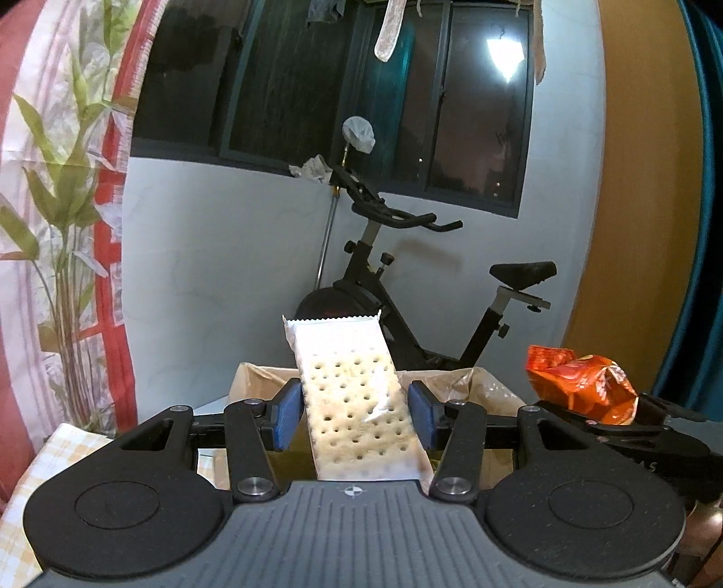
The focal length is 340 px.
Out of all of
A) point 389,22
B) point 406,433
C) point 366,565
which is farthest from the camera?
point 389,22

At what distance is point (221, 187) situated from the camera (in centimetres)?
110.1

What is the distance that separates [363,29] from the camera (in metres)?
1.468

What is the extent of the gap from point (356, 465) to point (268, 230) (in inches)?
52.98

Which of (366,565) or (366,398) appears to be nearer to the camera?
(366,565)

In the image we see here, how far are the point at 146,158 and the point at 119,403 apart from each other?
705mm

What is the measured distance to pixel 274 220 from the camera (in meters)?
1.375

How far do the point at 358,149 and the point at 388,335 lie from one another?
3.118 ft

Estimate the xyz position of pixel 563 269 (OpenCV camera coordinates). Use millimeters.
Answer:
(817, -149, 1120)

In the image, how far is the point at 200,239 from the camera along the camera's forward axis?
3.568 feet

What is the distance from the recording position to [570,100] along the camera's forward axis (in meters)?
0.971

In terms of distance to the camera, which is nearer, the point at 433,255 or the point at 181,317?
the point at 181,317

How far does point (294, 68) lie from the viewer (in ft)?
4.377

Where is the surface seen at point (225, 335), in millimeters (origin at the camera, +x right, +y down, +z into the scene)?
(-517, 112, 1302)

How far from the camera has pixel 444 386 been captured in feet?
1.256

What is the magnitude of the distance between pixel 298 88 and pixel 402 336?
1.280 metres

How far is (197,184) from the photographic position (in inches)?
39.65

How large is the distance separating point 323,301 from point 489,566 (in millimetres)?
1416

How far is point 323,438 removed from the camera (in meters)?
0.123

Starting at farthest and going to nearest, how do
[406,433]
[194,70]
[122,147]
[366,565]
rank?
[194,70], [122,147], [406,433], [366,565]

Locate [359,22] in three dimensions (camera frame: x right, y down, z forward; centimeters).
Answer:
(4.0, -166.5, 144.4)

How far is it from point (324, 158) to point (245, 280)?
0.794 metres

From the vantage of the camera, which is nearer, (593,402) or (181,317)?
(593,402)
